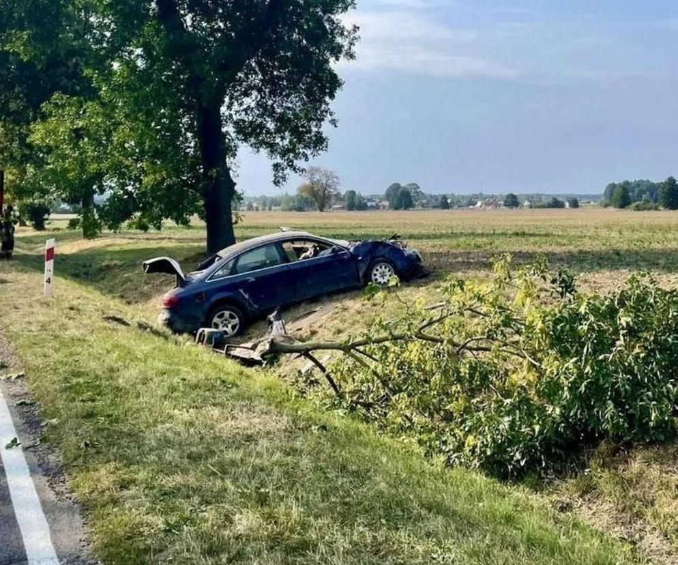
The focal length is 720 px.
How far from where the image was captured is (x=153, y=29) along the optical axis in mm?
18766

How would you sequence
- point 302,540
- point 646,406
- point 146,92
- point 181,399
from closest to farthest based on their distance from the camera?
point 302,540 < point 646,406 < point 181,399 < point 146,92

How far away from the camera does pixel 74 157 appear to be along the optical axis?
2072cm

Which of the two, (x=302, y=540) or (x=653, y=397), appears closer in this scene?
(x=302, y=540)

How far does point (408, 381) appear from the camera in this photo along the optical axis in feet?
26.1

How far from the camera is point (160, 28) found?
18.9m

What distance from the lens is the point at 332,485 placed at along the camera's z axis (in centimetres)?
494

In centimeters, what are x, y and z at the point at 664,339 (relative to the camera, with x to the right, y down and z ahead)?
(282, 49, 621)

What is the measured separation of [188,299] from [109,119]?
30.6 feet

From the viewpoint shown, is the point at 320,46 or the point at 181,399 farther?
the point at 320,46

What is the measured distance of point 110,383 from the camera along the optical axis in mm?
7676

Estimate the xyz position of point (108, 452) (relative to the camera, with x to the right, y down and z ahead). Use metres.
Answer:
(-1.76, 1.30, 5.48)

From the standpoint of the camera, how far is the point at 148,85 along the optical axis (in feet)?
62.0

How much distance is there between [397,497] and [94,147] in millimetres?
17982

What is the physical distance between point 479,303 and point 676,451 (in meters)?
2.73

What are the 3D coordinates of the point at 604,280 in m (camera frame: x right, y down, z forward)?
(4.70, -0.04, 12.70)

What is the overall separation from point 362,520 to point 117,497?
159 centimetres

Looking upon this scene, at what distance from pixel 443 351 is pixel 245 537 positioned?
4.08 meters

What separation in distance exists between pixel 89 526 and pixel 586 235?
90.6 feet

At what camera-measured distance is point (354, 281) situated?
14.0m

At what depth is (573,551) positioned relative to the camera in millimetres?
4305

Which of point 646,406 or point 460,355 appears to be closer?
point 646,406

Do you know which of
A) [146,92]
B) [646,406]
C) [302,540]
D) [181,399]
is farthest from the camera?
[146,92]
